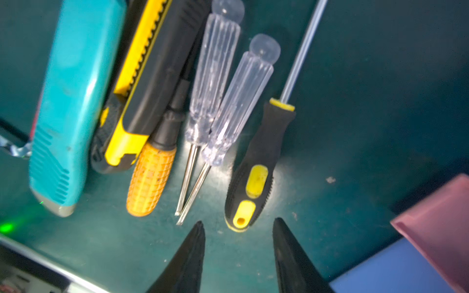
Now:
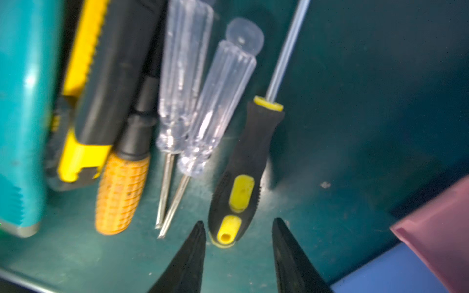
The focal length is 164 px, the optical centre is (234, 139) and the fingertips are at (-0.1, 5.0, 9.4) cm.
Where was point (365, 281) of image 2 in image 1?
[367, 274]
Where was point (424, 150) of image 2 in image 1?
[420, 150]
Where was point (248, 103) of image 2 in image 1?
[264, 104]
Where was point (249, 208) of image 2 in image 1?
[263, 195]
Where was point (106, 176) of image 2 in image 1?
[140, 162]
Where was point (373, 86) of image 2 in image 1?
[374, 92]
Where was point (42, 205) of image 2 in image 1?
[81, 188]
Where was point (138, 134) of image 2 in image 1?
[170, 128]
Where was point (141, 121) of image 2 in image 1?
[173, 117]
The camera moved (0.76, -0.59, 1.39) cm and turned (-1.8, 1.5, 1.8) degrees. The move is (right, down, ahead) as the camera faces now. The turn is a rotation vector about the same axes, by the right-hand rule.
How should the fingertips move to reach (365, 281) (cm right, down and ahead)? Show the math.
Same point in image 1: (367, 274)
Lens distortion: small
With the camera's turn undone = (367, 274) rotated by (1.8, -1.5, -1.8) degrees = (361, 259)
Disparity in y = 259 - 281 = -22 px
Pixels from centre = 259 - 139 = 120 px
Depth = (focal length × move down - pixels from centre × move ahead) / disparity = (164 × (-0.59) - 120 × 1.39) / (-22) = (-96.76 - 166.8) / (-22) = -263.56 / (-22) = 12.0 cm
Right of the camera ≈ 9.6 cm
Down from the camera ≈ 9.7 cm
From the fingertips = (right, down, depth) - fingertips = (9.6, 9.7, 12.0) - (-0.1, 5.0, 9.4) = (9.7, 4.7, 2.6) cm
Between the fingers? no
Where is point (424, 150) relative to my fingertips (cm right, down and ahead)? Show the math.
Same point in image 1: (420, 150)
Lens distortion: small
With the camera's turn undone = (420, 150) rotated by (1.8, -1.5, -1.8) degrees = (410, 139)
Disparity in x = 410 - 424 = -14 px
Pixels from centre = 410 - 234 = 176 px
Depth = (focal length × move right - pixels from centre × move ahead) / disparity = (164 × 0.76 - 176 × 1.39) / (-14) = (124.64 - 244.64) / (-14) = -120 / (-14) = 8.6 cm
Right of the camera = (x - centre x) × depth / focal length = (424 - 234) × 8.6 / 164 = 10.0 cm
Down from the camera = (y - centre y) × depth / focal length = (150 - 139) × 8.6 / 164 = 0.6 cm
From the fingertips = (right, down, depth) - fingertips = (10.0, 0.6, 8.6) - (-0.1, 5.0, 9.4) = (10.1, -4.4, -0.8) cm
Between the fingers? no
